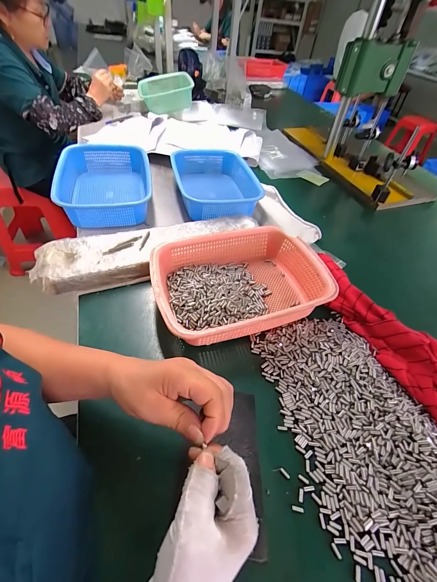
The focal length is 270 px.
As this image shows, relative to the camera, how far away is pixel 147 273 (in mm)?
516

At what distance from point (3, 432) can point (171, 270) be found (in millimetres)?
367

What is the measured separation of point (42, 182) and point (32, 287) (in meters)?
0.68

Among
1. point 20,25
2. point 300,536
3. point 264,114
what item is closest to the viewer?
point 300,536

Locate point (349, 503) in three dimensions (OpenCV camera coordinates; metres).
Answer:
(0.153, 0.248, 0.312)

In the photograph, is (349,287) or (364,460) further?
(349,287)

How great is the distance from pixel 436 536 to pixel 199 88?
5.473 feet

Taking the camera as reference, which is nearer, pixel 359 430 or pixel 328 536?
pixel 328 536

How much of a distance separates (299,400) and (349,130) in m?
0.98

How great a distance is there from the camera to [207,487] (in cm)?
20.5

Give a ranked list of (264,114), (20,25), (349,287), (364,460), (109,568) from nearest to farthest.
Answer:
(109,568) < (364,460) < (349,287) < (20,25) < (264,114)

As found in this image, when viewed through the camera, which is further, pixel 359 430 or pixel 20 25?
pixel 20 25

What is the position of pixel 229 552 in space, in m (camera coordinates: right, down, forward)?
(0.008, 0.184, 0.189)

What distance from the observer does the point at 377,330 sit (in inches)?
18.15

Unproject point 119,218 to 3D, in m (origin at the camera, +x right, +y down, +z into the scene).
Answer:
(-0.219, -0.161, 0.594)

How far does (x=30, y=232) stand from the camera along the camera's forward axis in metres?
1.57

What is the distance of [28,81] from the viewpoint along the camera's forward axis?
2.788 ft

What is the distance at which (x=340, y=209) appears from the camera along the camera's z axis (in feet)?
2.58

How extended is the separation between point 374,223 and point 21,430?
2.862 feet

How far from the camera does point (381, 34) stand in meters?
0.76

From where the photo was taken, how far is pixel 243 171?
2.670 ft

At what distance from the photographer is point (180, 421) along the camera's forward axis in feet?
0.81

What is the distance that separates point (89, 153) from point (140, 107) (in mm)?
556
